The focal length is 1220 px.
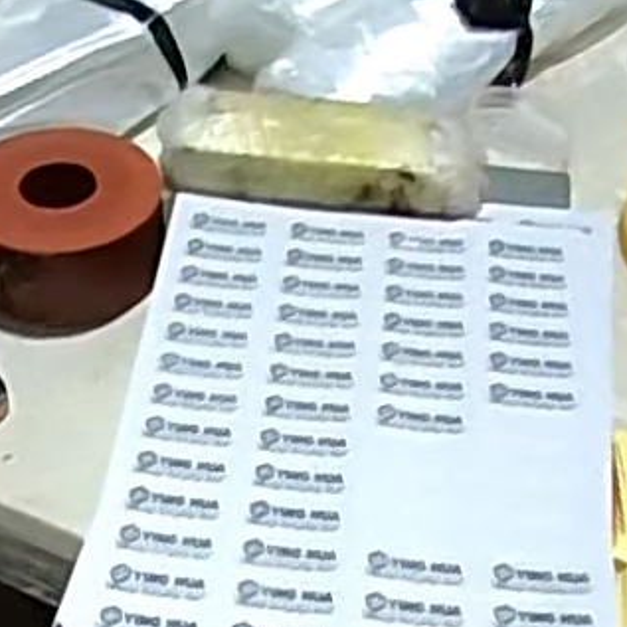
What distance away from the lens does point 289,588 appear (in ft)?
1.48

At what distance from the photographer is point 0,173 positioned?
23.52 inches

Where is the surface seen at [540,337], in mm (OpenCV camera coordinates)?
(103, 11, 556)

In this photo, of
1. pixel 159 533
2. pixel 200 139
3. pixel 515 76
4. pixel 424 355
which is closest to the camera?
pixel 159 533

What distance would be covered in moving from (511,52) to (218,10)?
6.71 inches

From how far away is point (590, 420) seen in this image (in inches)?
20.46

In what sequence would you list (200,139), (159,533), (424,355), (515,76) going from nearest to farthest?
(159,533) < (424,355) < (200,139) < (515,76)

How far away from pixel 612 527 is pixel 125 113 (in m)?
0.37

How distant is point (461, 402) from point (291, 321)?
0.09 m

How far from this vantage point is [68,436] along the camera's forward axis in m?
0.55

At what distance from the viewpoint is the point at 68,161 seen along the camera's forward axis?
612mm

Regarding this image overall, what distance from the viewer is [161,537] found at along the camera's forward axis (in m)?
0.46

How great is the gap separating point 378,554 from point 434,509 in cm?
3.3

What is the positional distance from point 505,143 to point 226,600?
35.1 centimetres

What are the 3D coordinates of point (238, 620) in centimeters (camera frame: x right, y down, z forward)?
(-2.8, 11.3, 43.9)

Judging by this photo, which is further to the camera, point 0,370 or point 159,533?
point 0,370

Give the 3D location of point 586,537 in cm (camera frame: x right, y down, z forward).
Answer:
(10.7, 8.8, 47.5)

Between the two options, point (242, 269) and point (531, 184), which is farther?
point (531, 184)

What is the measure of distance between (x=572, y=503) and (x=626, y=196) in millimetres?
239

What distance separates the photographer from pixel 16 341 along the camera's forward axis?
0.57 meters

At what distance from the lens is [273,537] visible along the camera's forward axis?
0.47 metres

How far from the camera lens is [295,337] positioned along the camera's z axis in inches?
21.54

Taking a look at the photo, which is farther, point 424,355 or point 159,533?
point 424,355
